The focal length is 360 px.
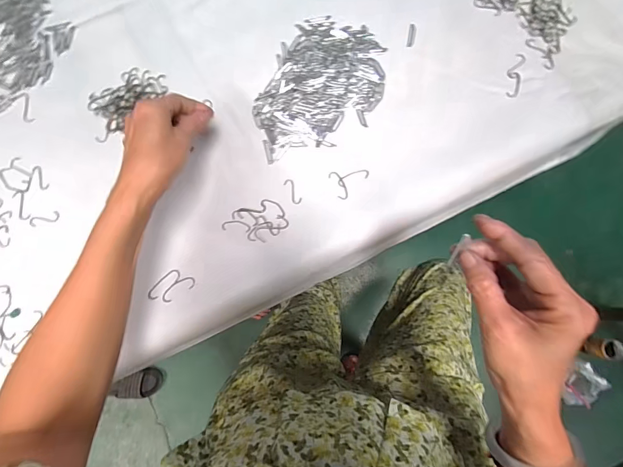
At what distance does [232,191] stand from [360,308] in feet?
3.040

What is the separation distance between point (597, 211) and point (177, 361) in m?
1.590

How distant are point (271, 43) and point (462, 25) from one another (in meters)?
0.244

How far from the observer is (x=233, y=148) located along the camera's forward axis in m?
0.444

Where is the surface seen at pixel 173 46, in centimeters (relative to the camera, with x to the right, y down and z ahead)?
(-17.9, -24.3, 47.1)

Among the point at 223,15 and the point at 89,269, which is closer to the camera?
the point at 89,269

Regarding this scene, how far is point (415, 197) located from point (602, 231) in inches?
52.09

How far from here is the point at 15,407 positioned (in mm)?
257

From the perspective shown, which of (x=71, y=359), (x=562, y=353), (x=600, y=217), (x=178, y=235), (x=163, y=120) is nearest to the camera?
(x=562, y=353)

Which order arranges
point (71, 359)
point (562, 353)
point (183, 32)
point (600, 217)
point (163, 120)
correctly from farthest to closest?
point (600, 217) > point (183, 32) > point (163, 120) > point (71, 359) > point (562, 353)

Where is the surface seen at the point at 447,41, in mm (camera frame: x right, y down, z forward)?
(172, -244, 461)

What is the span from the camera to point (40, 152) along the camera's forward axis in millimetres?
450

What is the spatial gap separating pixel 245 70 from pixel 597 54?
43.8 cm

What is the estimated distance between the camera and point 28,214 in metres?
0.437

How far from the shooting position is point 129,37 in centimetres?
47.3

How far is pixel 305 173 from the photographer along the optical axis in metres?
0.438

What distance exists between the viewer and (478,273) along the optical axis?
250 mm

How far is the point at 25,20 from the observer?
0.475 m

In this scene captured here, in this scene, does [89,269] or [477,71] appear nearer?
[89,269]

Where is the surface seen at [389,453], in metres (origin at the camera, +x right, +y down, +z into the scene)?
(0.075, 0.211, 0.349)

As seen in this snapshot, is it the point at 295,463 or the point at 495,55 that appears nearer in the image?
the point at 295,463

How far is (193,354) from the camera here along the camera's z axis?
1.142 meters

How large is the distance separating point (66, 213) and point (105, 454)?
1.027 m
